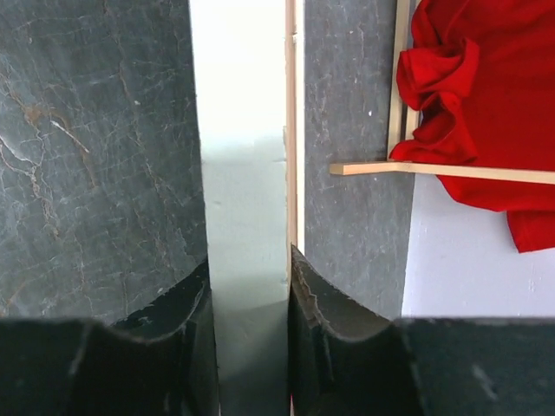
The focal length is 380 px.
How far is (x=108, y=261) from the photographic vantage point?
1.006 feet

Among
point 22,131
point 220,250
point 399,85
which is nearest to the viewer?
point 220,250

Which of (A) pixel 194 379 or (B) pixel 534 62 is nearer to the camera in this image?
(A) pixel 194 379

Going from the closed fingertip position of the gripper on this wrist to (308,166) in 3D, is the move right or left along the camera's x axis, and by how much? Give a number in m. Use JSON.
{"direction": "right", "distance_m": 0.046}

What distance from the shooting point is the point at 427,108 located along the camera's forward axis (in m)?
0.524

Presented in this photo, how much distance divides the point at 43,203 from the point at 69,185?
2.2 cm

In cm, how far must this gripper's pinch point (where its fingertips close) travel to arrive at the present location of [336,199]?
37.3

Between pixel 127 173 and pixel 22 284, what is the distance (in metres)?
0.113

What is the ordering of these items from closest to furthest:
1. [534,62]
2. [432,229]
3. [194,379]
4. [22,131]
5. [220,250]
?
[194,379], [220,250], [22,131], [534,62], [432,229]

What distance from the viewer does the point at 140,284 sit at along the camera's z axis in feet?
1.083

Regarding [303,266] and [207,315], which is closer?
[207,315]

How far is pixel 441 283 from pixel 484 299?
69 mm

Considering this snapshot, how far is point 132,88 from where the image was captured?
0.298 metres

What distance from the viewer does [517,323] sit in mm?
34

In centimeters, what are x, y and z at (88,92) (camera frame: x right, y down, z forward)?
(-14.3, -8.8, 27.5)

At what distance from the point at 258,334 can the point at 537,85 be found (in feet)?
1.614

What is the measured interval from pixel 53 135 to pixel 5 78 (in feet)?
0.148

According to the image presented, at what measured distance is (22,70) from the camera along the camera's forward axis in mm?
244

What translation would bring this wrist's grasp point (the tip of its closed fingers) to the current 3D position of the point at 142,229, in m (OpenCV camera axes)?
(-0.110, 0.001, 0.174)

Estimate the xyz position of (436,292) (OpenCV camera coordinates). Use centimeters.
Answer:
(28.4, 15.1, 68.2)

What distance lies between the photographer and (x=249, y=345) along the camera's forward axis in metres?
0.110

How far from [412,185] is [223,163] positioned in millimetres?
604

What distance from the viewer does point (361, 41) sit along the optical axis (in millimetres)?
491

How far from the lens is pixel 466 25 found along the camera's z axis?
17.94 inches

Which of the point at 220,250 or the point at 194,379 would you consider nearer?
the point at 194,379

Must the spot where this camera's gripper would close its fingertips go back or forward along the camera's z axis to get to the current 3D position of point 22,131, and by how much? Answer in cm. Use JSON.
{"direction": "forward", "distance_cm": 10.0}

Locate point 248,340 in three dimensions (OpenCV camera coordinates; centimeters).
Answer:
(-0.9, 3.9, 11.0)
